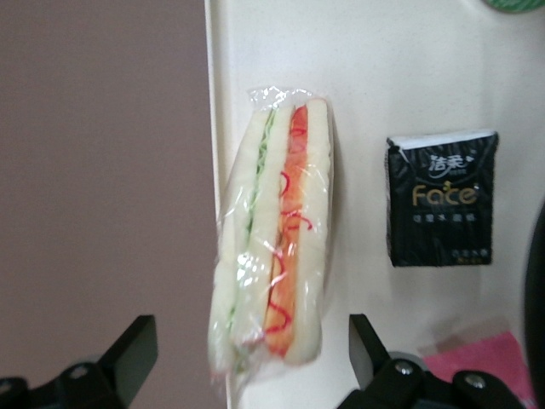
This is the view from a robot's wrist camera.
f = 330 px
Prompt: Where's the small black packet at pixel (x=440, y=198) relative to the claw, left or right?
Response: right

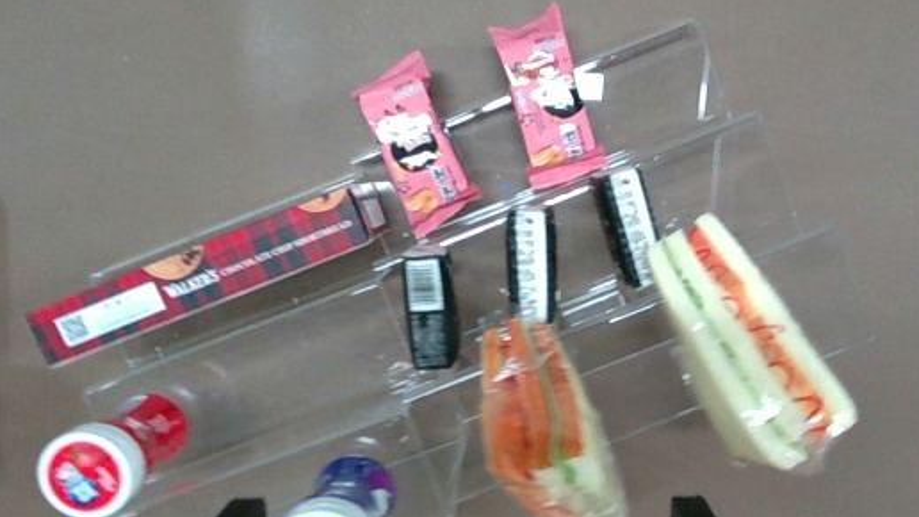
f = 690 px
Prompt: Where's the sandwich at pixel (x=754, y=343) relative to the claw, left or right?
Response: right

